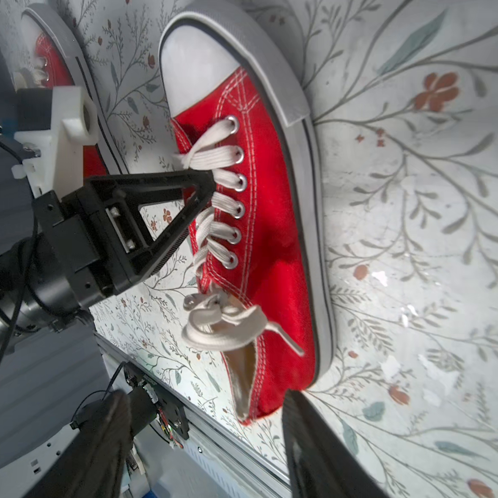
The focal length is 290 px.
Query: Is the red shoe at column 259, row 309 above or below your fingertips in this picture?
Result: Above
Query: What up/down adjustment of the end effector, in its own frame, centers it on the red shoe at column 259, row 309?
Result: Down: 2.1 centimeters
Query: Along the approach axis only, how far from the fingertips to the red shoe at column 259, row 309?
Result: 7.4 centimeters
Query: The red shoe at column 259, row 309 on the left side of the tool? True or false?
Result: False
